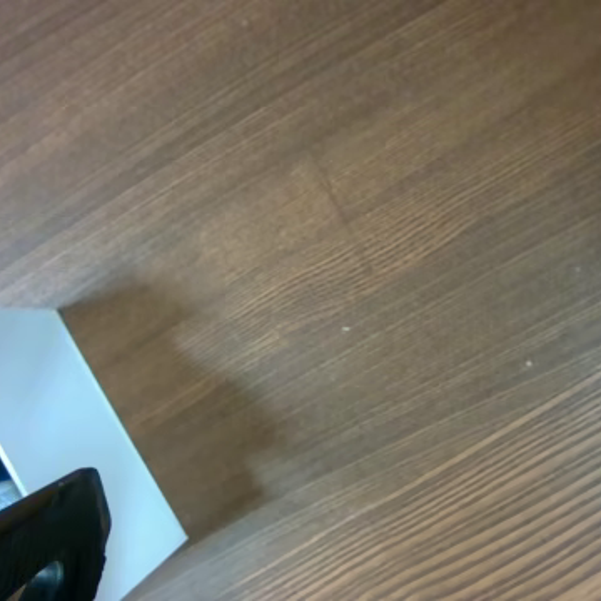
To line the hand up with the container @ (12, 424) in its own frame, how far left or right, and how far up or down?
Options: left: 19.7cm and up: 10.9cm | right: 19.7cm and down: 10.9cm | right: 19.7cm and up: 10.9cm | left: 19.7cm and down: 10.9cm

left: 19.7cm and down: 10.9cm

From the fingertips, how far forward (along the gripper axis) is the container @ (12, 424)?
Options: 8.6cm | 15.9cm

15.9cm

